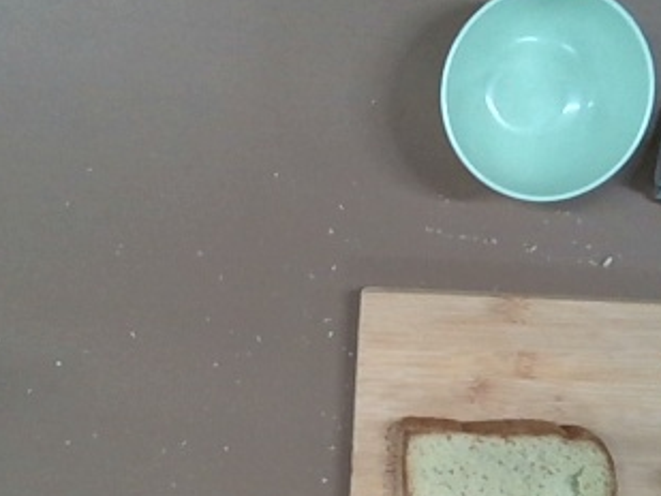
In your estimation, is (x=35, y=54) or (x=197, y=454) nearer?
(x=35, y=54)

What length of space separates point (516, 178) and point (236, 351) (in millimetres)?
213

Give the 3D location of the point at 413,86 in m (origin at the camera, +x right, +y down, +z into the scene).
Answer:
(0.052, -0.099, 0.521)

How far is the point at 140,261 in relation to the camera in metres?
0.543

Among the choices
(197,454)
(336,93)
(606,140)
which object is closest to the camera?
(606,140)

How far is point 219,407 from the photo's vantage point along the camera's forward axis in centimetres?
55.9

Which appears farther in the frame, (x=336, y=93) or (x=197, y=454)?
(x=197, y=454)

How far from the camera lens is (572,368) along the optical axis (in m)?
0.534

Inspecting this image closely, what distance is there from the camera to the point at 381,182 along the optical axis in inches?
20.91

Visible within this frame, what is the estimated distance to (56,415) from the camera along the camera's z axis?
1.843ft

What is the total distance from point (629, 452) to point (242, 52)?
36.3 cm

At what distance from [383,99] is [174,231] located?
157 millimetres

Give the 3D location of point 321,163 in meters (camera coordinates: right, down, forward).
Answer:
(-0.005, -0.052, 0.530)

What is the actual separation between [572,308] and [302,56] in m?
0.232

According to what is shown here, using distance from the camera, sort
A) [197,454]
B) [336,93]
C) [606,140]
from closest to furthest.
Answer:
[606,140] → [336,93] → [197,454]

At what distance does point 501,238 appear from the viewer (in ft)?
1.756

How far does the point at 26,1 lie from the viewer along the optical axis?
51.8 centimetres

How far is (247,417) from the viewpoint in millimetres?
559

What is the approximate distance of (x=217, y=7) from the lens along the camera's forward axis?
51.6cm

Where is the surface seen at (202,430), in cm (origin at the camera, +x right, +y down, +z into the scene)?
(-8.8, 12.6, 56.1)

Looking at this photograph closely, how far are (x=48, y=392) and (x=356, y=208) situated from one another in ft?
0.797

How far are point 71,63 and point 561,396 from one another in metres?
0.377
